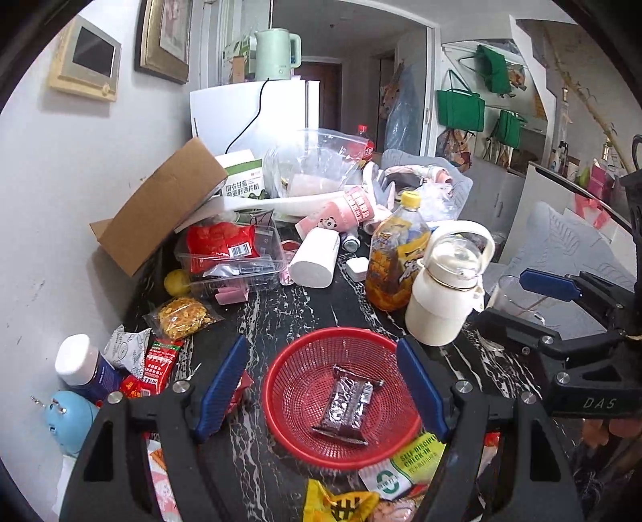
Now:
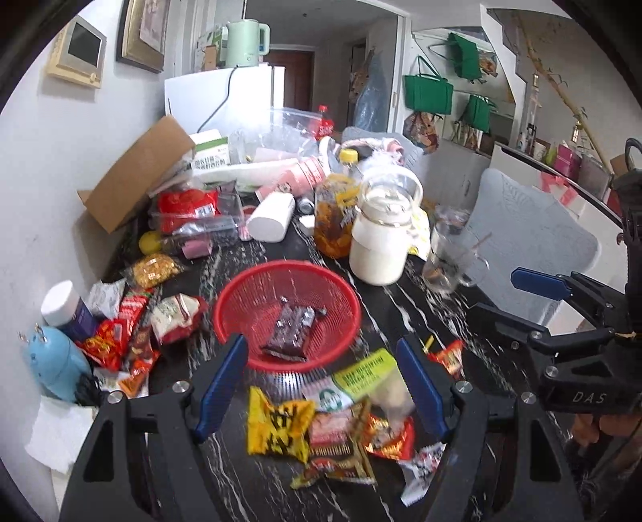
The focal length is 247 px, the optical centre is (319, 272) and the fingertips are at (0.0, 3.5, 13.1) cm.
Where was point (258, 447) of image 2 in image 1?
out of view
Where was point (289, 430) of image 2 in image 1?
[350, 520]
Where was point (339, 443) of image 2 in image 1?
out of view
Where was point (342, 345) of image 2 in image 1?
[407, 436]
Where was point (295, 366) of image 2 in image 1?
[356, 456]
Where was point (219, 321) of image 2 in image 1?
[268, 399]
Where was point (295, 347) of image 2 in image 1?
[353, 429]
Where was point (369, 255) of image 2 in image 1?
[433, 320]
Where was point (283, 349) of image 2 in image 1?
[340, 431]
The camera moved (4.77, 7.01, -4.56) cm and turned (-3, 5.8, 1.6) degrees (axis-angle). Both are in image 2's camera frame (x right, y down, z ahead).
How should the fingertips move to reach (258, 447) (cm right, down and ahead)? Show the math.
Same point in image 1: out of view, so can't triangulate
Estimated depth ≈ 19.5 cm
Right of the camera ≈ -6.1 cm
Down from the camera ≈ 17.4 cm
Offset = (right, down, depth) − fingertips = (-6.1, 17.4, 19.5) − (0.0, 3.5, 13.1) = (-6.1, 13.9, 6.4) cm
Between the fingers? no
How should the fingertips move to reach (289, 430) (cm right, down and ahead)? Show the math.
Same point in image 1: (350, 520)
Lens distortion: too large to triangulate
Estimated depth ≈ 19.7 cm
Right of the camera ≈ -2.8 cm
Down from the camera ≈ 14.9 cm
Offset = (right, down, depth) − fingertips = (-2.8, 14.9, 19.7) − (0.0, 3.5, 13.1) = (-2.8, 11.4, 6.6) cm
Between the fingers? no
